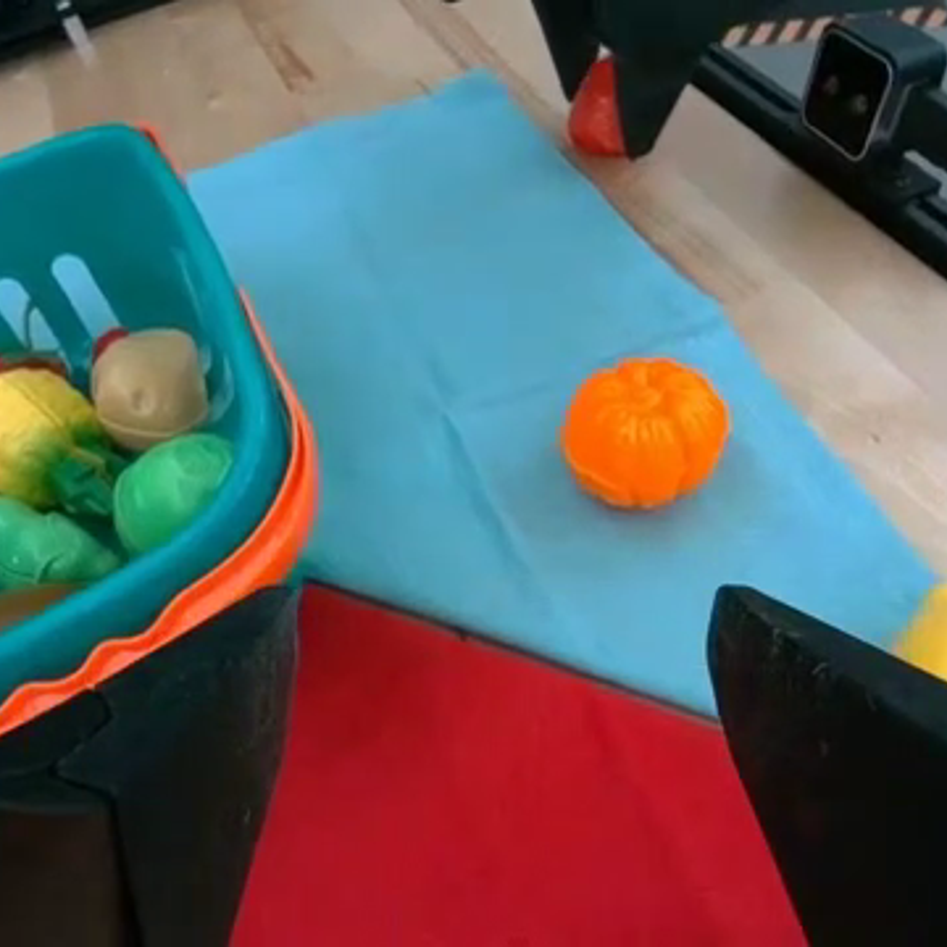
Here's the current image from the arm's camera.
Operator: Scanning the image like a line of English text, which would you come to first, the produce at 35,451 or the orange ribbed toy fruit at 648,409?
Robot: the produce
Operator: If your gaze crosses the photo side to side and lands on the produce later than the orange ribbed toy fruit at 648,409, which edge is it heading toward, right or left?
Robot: left
